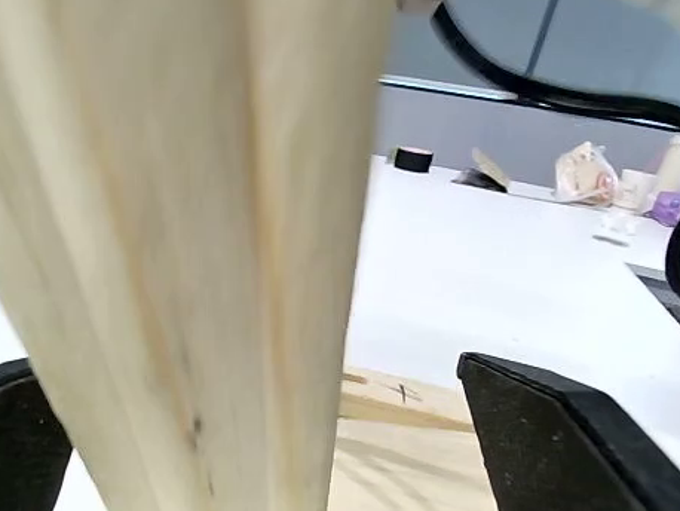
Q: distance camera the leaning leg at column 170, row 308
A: 4.8 cm
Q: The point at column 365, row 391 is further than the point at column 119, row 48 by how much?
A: 19.4 cm
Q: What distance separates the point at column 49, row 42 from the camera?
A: 6.9 cm
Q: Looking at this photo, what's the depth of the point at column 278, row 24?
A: 7.6 cm
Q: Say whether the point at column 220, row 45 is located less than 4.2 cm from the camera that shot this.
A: No
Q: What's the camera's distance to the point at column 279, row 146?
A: 6.7 cm
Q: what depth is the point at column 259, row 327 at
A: 5.2 cm
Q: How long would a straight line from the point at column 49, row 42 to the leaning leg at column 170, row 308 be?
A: 4.9 cm
